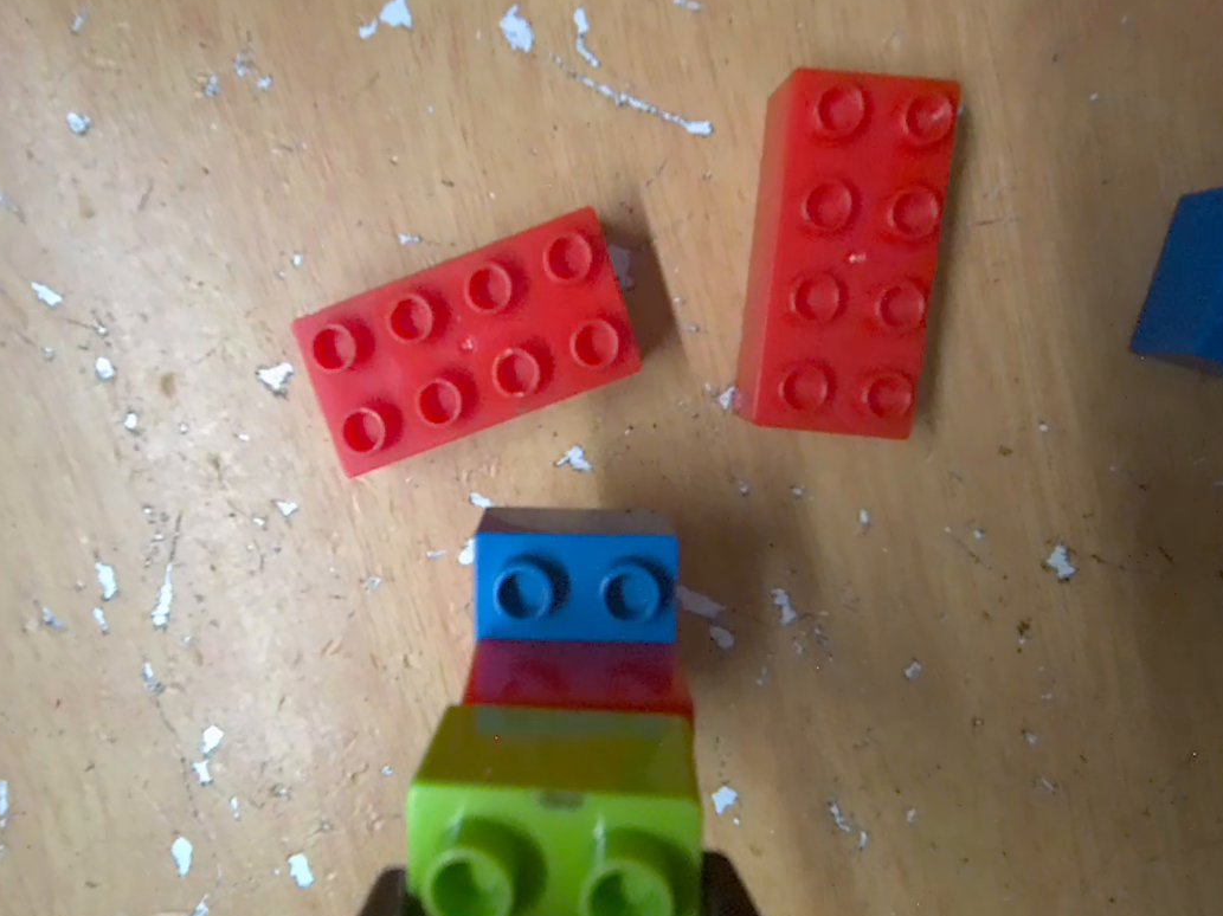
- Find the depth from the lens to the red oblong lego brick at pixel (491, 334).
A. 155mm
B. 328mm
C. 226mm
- A
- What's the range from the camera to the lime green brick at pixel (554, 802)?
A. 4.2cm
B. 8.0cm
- B
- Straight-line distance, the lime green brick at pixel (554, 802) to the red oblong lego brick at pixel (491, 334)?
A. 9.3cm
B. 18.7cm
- A
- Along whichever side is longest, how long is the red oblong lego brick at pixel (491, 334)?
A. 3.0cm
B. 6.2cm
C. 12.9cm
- B
